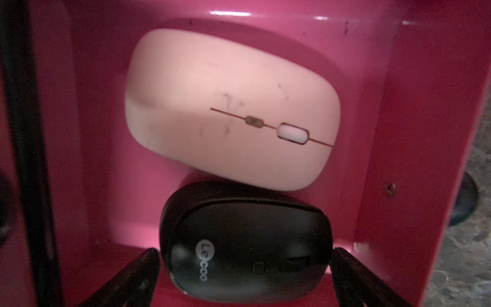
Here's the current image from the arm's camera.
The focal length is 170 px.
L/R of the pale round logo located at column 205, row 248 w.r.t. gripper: Left
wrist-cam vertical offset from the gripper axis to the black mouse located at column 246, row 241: 17 mm up
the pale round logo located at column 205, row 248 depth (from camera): 82 mm
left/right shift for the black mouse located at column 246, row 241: 1 mm to the right
